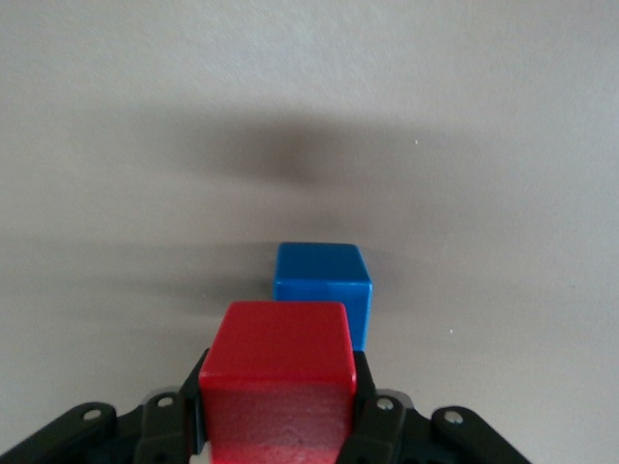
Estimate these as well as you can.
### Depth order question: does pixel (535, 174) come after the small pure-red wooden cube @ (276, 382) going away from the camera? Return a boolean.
True

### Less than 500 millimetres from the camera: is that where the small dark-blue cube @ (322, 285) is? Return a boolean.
True

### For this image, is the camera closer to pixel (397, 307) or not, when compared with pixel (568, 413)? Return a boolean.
True

